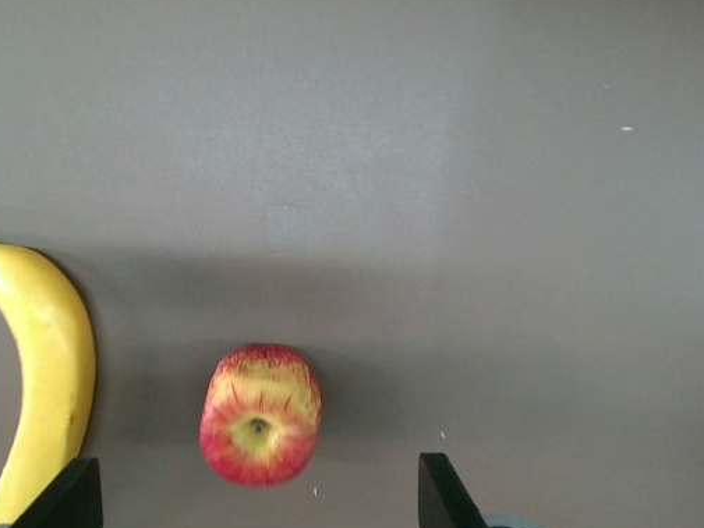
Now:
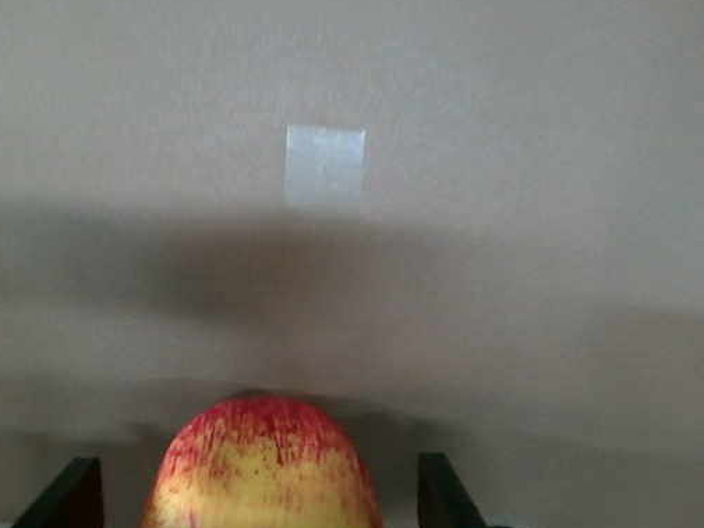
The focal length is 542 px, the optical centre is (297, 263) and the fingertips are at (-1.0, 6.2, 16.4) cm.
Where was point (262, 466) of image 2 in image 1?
[262, 368]
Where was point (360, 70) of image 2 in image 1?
[303, 177]
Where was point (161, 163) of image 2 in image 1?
[203, 228]
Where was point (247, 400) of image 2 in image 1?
[253, 346]
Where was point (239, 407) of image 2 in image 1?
[249, 348]
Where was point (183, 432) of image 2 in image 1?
[223, 358]
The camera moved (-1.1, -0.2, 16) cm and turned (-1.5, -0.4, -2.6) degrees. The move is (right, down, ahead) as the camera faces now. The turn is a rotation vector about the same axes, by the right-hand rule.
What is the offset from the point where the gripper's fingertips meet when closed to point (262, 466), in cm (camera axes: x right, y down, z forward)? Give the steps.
Match in image 1: (262, 368)
Lens distortion: small
Without the rotation = (262, 368) rotated by (1.5, 0.4, 2.6) degrees = (262, 352)
Parallax in y = 352 - 466 = -114 px
Pixels from centre = 352 - 263 = 89 px
Depth = (focal length * move down - pixels from centre * move ahead) / parallax = (542 * (-0.2) - 89 * 16) / (-114) = (-108.4 - 1424) / (-114) = -1532.4 / (-114) = 13.4 cm
Right of the camera = (x - centre x) * depth / focal length = (262 - 297) * 13.4 / 542 = -0.9 cm
Down from the camera = (y - centre y) * depth / focal length = (466 - 263) * 13.4 / 542 = 5.0 cm
From the fingertips = (right, down, depth) - fingertips = (-0.9, 5.0, 13.4) - (-1.0, 6.2, 16.4) = (0.1, -1.2, -3.0) cm
Between the fingers? maybe
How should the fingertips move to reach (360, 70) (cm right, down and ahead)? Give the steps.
Match in image 1: (303, 177)
Lens distortion: small
Without the rotation = (303, 177) rotated by (1.5, 0.4, 2.6) degrees = (311, 163)
Parallax in y = 163 - 70 = 93 px
Pixels from centre = 163 - 263 = -100 px
Depth = (focal length * move down - pixels from centre * move ahead) / parallax = (542 * (-0.2) - (-100) * 16) / 93 = (-108.4 - (-1600)) / 93 = 1491.6 / 93 = 16.0 cm
Right of the camera = (x - centre x) * depth / focal length = (360 - 297) * 16.0 / 542 = 1.9 cm
Down from the camera = (y - centre y) * depth / focal length = (70 - 263) * 16.0 / 542 = -5.7 cm
From the fingertips = (right, down, depth) - fingertips = (1.9, -5.7, 16.0) - (-1.0, 6.2, 16.4) = (2.9, -11.9, -0.4) cm
Between the fingers? no
